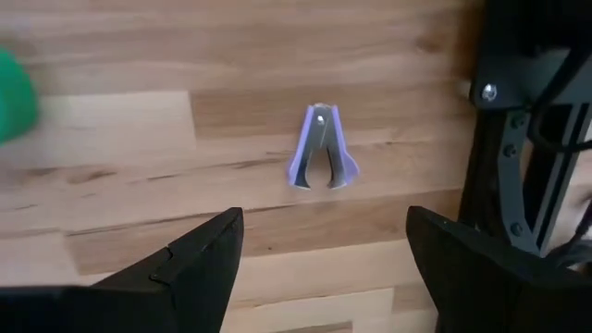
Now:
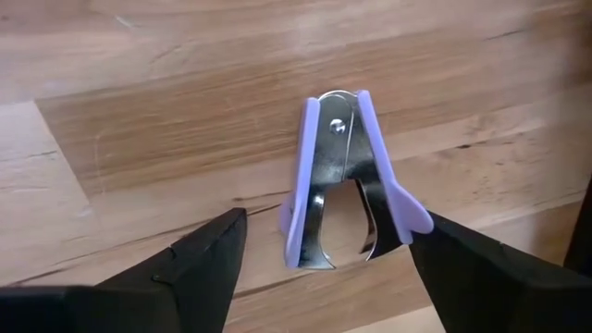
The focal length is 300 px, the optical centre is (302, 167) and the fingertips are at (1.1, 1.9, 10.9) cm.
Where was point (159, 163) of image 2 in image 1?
[232, 127]
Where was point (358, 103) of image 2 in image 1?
[331, 111]
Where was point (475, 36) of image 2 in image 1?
[397, 88]
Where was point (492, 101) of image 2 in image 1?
[406, 121]
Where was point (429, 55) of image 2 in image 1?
[372, 94]
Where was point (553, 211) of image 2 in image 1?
[444, 192]
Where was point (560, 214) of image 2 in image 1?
[449, 194]
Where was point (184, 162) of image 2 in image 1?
[245, 129]
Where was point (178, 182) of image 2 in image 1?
[240, 138]
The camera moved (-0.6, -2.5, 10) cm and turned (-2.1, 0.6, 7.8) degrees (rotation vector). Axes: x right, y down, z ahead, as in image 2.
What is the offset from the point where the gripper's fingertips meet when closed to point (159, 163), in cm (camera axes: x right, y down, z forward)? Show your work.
Match in image 1: (232, 127)
Lens distortion: small
Without the rotation = (232, 127) rotated by (2.1, -0.6, -7.8) degrees = (223, 126)
Shift in x = 223 - 159 = 64 px
Pixels from centre = 223 - 302 = -79 px
Depth = (focal length * move right - pixels from centre * move ahead) / shift = (300 * (-0.6) - (-79) * 10) / 64 = (-180 - (-790)) / 64 = 610 / 64 = 9.5 cm
Right of the camera = (x - centre x) * depth / focal length = (159 - 302) * 9.5 / 300 = -4.5 cm
Down from the camera = (y - centre y) * depth / focal length = (163 - 167) * 9.5 / 300 = -0.1 cm
Offset = (right, down, depth) - fingertips = (-4.5, -0.1, 9.5) - (1.1, 1.9, 10.9) = (-5.6, -2.0, -1.4) cm
Between the fingers? no
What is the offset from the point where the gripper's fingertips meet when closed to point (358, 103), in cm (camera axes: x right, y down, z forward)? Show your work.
Match in image 1: (331, 111)
Lens distortion: small
Without the rotation = (331, 111) rotated by (2.1, -0.6, -7.8) degrees = (319, 96)
Shift in x = 319 - 358 = -39 px
Pixels from centre = 319 - 302 = 17 px
Depth = (focal length * move right - pixels from centre * move ahead) / shift = (300 * (-0.6) - 17 * 10) / (-39) = (-180 - 170) / (-39) = -350 / (-39) = 9.0 cm
Right of the camera = (x - centre x) * depth / focal length = (358 - 302) * 9.0 / 300 = 1.7 cm
Down from the camera = (y - centre y) * depth / focal length = (103 - 167) * 9.0 / 300 = -1.9 cm
Offset = (right, down, depth) - fingertips = (1.7, -1.9, 9.0) - (1.1, 1.9, 10.9) = (0.6, -3.8, -1.9) cm
Between the fingers? no
